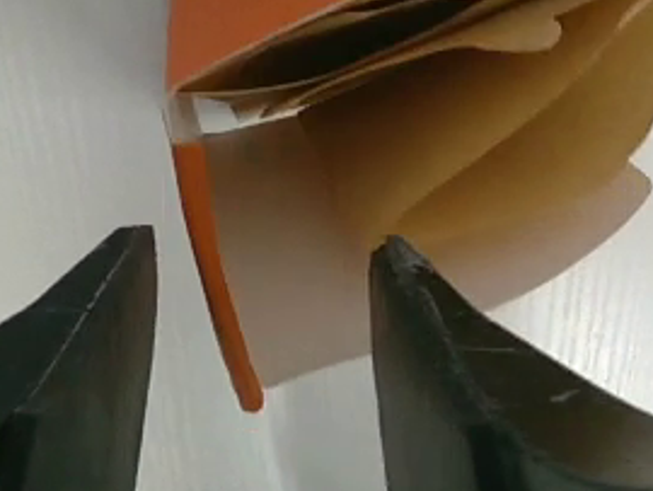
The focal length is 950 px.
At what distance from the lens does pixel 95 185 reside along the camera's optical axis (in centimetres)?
28.2

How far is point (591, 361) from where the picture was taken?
0.355 metres

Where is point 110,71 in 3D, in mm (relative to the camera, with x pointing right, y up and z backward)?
(-62, 50, -262)

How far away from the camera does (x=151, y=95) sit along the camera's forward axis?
0.268 meters

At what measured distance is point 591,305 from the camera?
1.115 ft

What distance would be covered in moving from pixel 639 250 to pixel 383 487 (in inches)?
5.21

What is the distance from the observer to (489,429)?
0.078 m

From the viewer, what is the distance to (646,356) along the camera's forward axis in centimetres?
35.8

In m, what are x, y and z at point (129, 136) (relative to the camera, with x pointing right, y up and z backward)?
(-0.058, 0.032, -0.275)

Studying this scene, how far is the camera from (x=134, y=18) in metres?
0.254

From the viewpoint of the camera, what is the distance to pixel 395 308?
11.8cm

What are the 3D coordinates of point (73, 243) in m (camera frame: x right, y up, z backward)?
(-0.079, 0.001, -0.292)

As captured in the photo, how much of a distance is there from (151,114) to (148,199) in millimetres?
29

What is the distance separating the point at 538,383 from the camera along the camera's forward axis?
0.299 feet
